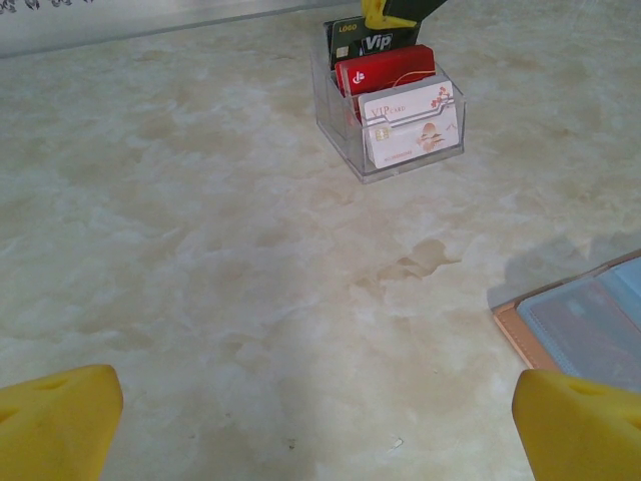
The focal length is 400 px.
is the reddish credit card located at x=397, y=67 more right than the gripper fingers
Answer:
yes
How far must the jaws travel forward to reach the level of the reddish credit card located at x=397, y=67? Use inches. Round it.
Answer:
12
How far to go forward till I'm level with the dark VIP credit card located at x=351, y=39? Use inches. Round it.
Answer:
12
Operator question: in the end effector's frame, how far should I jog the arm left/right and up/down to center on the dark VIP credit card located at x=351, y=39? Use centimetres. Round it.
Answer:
right 3; up 8
